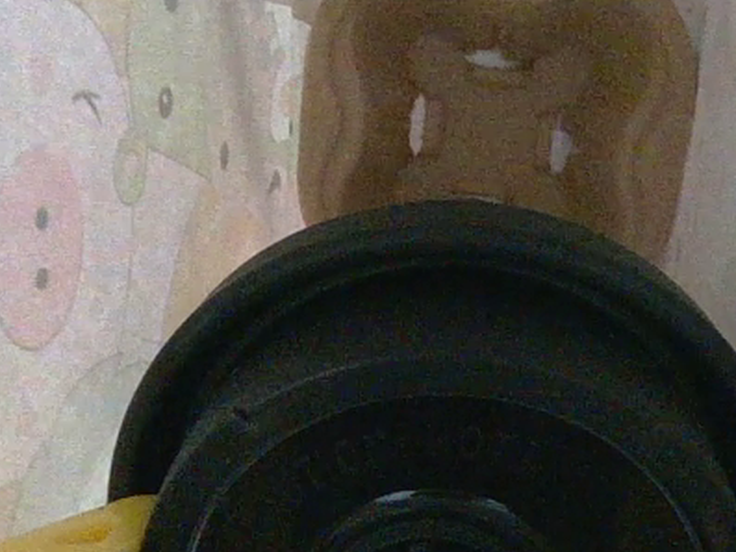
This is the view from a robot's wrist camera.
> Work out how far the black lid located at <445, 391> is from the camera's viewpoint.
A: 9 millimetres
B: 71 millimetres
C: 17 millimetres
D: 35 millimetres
B
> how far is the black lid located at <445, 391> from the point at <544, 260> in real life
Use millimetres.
21 millimetres
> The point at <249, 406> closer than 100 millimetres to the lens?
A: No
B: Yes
B
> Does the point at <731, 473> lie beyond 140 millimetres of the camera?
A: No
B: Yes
A
